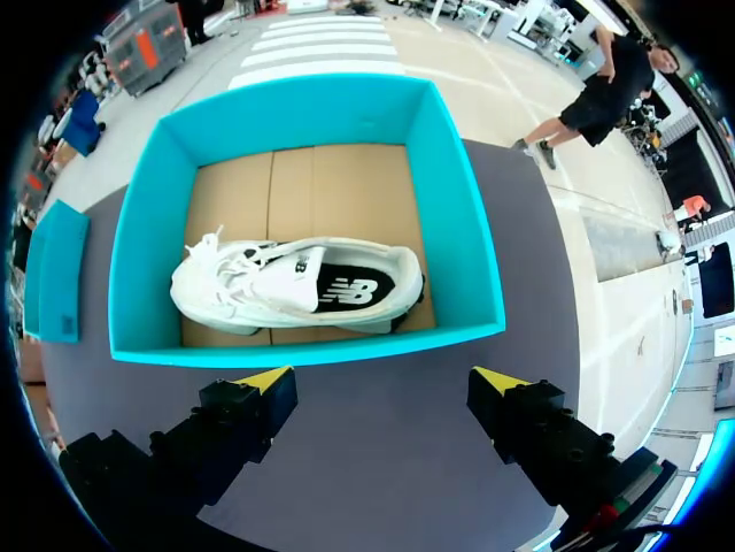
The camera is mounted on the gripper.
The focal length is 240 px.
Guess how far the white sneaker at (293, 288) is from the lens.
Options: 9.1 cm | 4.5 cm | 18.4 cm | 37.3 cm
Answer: 18.4 cm
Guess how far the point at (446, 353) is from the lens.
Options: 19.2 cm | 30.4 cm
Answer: 30.4 cm
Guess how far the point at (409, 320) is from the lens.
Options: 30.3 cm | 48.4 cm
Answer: 30.3 cm
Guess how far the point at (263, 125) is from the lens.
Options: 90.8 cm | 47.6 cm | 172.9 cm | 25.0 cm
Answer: 25.0 cm
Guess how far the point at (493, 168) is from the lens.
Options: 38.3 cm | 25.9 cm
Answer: 38.3 cm
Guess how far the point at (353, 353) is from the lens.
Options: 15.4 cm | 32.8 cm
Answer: 15.4 cm
